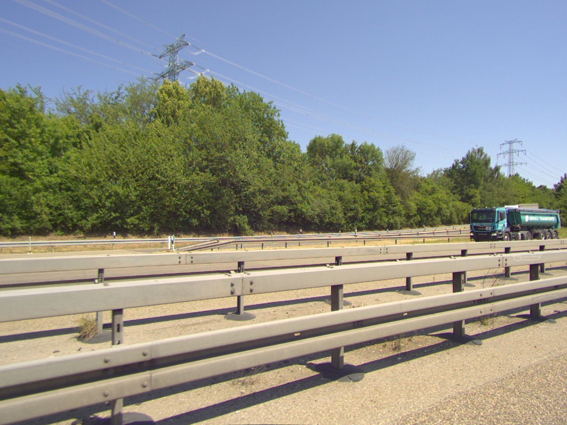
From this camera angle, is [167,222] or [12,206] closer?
[12,206]

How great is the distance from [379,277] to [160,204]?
32.5m

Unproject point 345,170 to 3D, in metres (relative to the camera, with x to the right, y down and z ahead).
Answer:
(9.67, -6.22, 54.79)

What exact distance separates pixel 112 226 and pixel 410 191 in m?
49.2

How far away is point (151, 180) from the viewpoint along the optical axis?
31886 mm

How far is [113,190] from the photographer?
2962 centimetres

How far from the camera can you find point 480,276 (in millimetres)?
9578

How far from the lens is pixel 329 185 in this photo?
172ft

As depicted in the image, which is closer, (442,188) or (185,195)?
(185,195)

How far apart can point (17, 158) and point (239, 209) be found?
2097cm

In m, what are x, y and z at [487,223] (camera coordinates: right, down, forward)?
(17.71, 0.92, 31.00)

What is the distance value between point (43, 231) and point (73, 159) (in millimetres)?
6380

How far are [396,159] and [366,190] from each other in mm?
10968

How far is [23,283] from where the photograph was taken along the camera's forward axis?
8462 millimetres

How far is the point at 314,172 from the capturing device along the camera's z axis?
56637mm

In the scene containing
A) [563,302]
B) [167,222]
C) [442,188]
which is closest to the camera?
[563,302]

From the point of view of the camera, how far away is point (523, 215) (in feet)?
106

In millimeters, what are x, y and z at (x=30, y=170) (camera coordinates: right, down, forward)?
(-19848, -3180, 26612)

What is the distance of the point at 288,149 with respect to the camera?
48285 millimetres

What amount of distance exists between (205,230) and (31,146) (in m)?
16.7

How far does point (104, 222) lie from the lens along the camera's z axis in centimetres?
3079

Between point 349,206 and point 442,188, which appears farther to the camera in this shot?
point 442,188

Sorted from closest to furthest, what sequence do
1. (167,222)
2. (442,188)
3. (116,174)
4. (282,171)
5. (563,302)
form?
(563,302) → (116,174) → (167,222) → (282,171) → (442,188)
